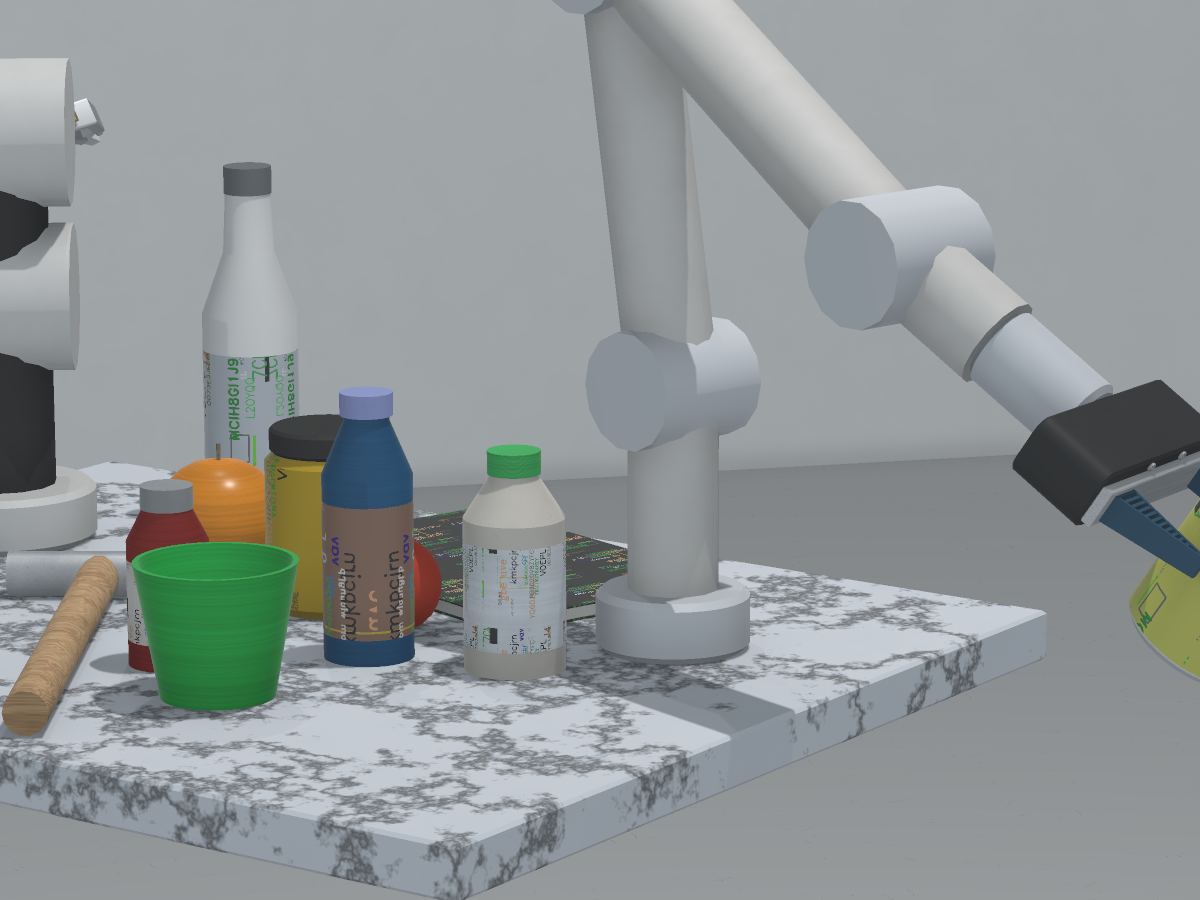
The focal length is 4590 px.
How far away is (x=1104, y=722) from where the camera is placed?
5138 mm

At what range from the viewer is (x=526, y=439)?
20.833 ft

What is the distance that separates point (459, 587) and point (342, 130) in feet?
11.581

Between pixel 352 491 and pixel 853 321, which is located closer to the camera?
pixel 853 321

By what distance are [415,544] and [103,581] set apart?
190mm

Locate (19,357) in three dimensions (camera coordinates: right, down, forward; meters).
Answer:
(-0.358, -0.057, 2.834)

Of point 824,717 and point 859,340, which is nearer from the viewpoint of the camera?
point 824,717

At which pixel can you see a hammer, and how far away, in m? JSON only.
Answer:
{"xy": [66, 627], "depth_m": 2.560}

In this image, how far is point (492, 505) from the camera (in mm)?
2533

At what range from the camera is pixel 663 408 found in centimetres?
253.8

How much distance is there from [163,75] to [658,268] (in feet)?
11.967

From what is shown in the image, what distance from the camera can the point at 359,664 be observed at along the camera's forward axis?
2572 mm

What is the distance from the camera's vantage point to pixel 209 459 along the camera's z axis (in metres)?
2.779

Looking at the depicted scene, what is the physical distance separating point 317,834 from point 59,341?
2.047 feet

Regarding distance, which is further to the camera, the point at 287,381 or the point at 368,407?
the point at 287,381

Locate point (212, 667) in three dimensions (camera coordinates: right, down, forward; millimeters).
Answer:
(-209, 117, 2473)

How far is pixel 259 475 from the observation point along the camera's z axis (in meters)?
2.773

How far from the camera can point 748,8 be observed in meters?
6.299
